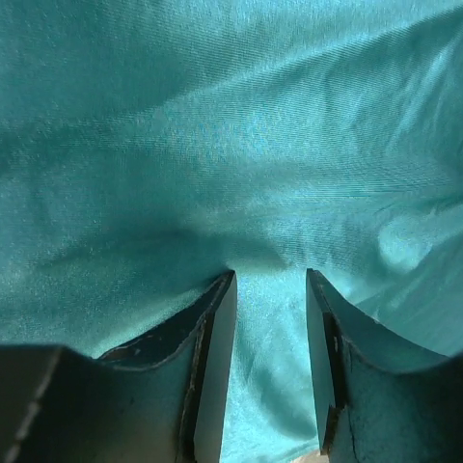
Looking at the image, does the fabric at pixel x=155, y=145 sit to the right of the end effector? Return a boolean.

False

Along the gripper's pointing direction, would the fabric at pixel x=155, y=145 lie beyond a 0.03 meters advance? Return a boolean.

False

